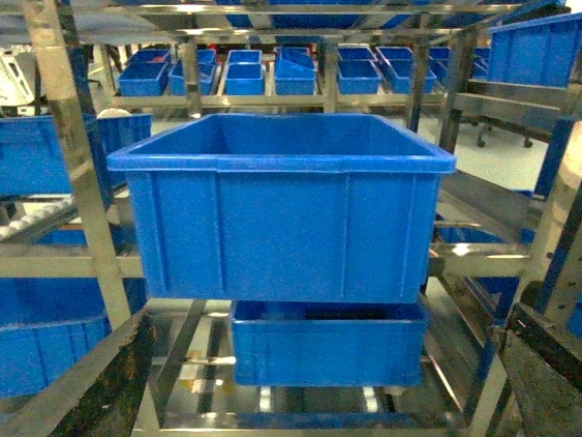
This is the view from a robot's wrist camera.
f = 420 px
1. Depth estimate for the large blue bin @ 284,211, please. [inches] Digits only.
17.1
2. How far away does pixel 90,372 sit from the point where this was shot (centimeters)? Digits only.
7.5
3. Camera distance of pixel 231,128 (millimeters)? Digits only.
876
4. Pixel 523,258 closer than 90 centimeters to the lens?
Yep
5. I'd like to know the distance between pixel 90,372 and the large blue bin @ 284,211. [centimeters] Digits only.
36.3
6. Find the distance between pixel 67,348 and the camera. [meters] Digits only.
0.864
